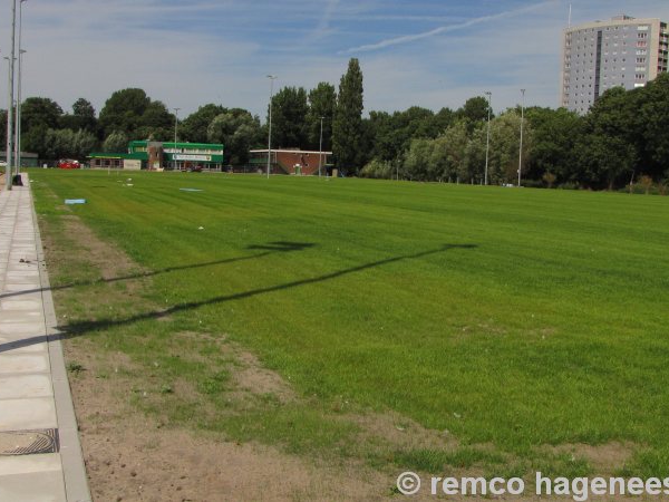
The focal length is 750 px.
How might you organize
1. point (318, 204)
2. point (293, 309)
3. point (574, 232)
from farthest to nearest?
1. point (318, 204)
2. point (574, 232)
3. point (293, 309)

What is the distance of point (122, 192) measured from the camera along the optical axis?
137 feet

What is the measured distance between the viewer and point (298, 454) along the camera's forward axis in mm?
5086

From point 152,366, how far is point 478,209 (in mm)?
29259

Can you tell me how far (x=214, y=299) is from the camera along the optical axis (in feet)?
35.2

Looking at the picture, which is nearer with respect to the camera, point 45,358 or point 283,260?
point 45,358

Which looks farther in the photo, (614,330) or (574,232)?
(574,232)

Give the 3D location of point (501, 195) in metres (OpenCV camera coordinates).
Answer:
(11.93, -3.95, 53.58)

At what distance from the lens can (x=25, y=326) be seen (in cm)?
864

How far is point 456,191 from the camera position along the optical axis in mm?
59387

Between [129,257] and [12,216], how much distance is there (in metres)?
11.2

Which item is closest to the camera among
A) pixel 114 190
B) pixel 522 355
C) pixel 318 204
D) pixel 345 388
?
pixel 345 388

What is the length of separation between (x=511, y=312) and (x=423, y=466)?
18.2 ft

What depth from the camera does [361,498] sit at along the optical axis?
4.48 meters

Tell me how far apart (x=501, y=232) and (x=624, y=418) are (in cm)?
1729

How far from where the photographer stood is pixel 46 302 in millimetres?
10000

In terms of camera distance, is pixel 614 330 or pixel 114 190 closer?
pixel 614 330

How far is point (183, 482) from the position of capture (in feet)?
15.2

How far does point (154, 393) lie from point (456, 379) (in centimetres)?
272

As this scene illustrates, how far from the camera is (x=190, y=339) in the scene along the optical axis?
835 centimetres

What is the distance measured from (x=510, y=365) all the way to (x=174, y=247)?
1100 cm

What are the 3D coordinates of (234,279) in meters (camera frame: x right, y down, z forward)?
(-1.68, 0.48, 12.53)

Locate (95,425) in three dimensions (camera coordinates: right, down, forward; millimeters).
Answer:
(-1787, 1304, 5542)
